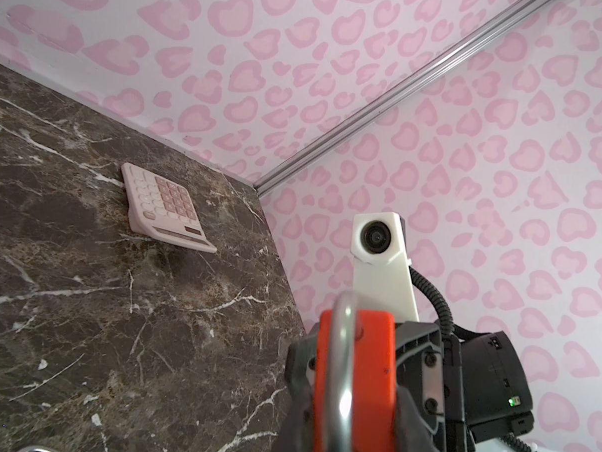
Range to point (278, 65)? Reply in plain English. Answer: The estimated depth of point (278, 65) from the camera is 65.1cm.
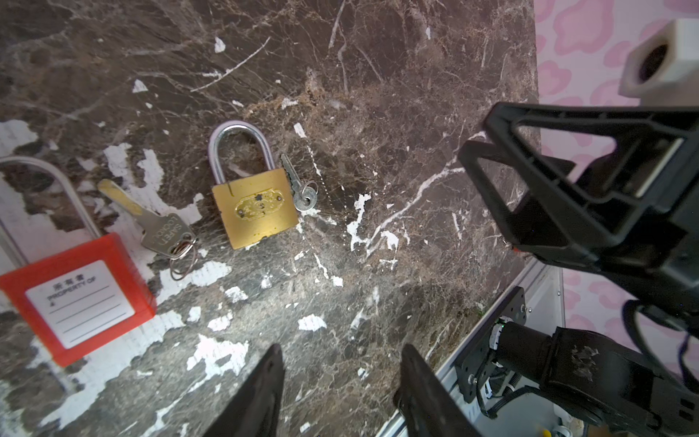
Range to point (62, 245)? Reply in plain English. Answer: The estimated depth of point (62, 245) from the camera is 12.2cm.
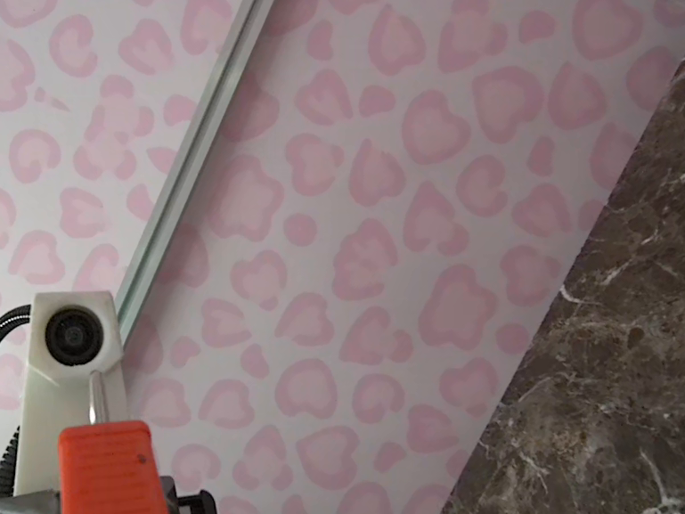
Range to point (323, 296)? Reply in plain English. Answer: The estimated depth of point (323, 296) from the camera is 68.8cm.
